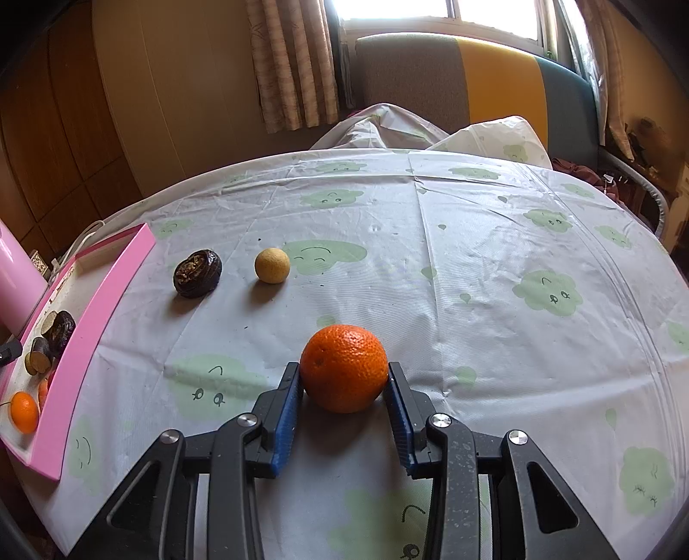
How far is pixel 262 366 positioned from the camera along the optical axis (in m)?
0.138

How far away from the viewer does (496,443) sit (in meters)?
0.067

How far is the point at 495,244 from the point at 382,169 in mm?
188

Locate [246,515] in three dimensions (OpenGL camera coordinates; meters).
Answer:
(-0.022, -0.049, -0.042)

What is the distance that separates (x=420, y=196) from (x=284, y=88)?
2.873ft

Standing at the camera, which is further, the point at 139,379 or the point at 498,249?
the point at 498,249

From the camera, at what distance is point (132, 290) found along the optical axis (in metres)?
0.210

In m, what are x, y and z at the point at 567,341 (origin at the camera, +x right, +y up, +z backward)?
(0.138, -0.025, -0.118)

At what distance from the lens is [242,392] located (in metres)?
0.127

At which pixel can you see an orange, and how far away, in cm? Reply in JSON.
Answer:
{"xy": [344, 369], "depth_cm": 9.8}

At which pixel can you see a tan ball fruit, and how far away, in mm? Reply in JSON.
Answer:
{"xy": [272, 266], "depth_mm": 174}

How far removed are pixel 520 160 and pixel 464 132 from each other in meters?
0.134

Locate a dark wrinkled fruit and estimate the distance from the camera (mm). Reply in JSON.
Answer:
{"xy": [198, 272], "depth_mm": 177}

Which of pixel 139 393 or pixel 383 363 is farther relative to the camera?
pixel 139 393

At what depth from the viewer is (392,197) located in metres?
0.253

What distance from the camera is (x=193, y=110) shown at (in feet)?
3.064

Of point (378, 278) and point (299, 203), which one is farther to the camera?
point (299, 203)

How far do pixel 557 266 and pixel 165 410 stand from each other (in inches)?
11.62

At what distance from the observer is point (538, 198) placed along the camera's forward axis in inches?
9.34

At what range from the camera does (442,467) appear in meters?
0.057

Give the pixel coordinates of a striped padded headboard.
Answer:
(473, 76)
